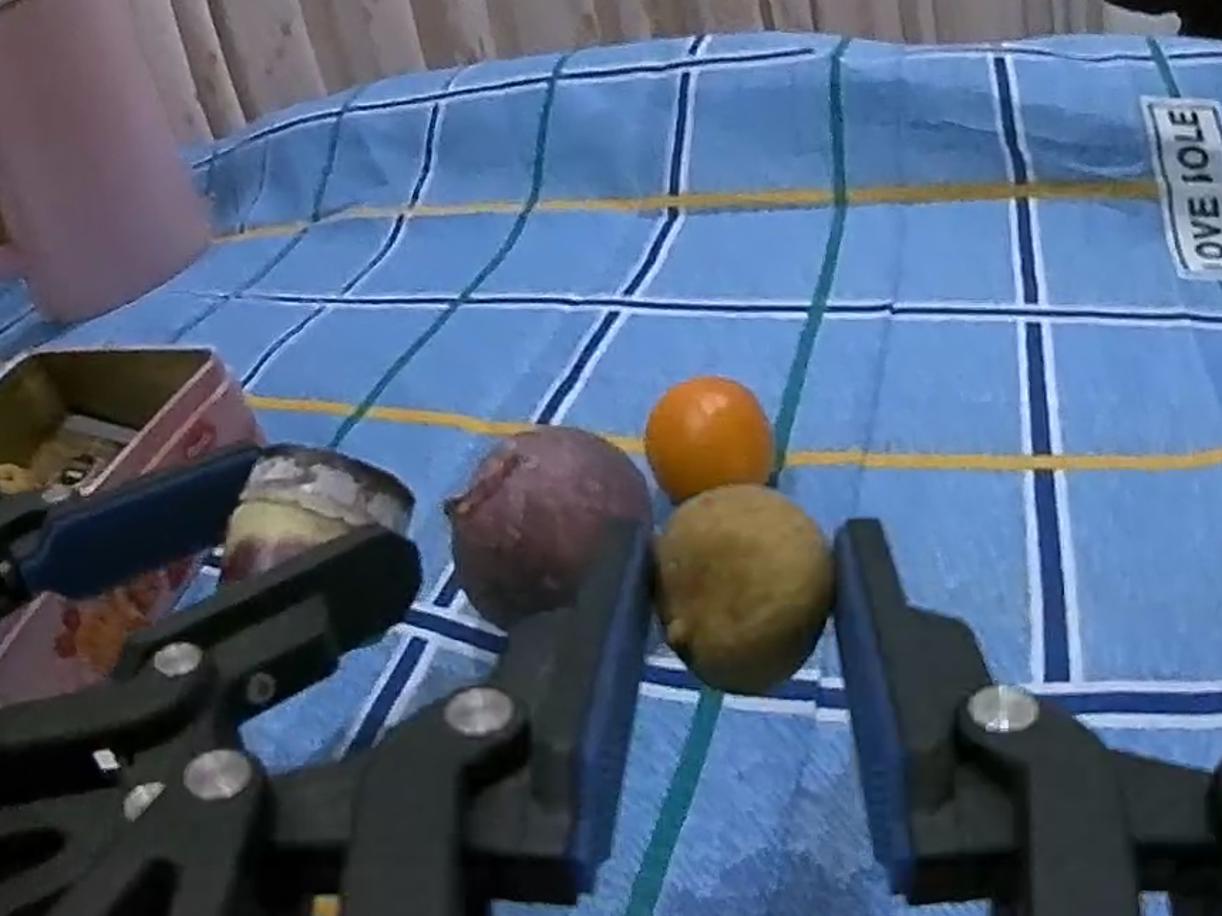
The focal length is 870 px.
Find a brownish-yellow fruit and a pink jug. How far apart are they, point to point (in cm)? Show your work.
Brownish-yellow fruit: pixel (746, 576), depth ≈ 10.8 cm
Pink jug: pixel (98, 198), depth ≈ 42.5 cm
Gap across the image ≈ 40.2 cm
Depth gap = 42.5 − 10.8 = 31.7 cm
Straight-line distance = √(gap across the image² + depth gap²) = √(40.2² + 31.7²) = 51.2 cm
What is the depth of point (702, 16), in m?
1.449
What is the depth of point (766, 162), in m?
0.390
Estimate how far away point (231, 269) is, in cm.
44.7
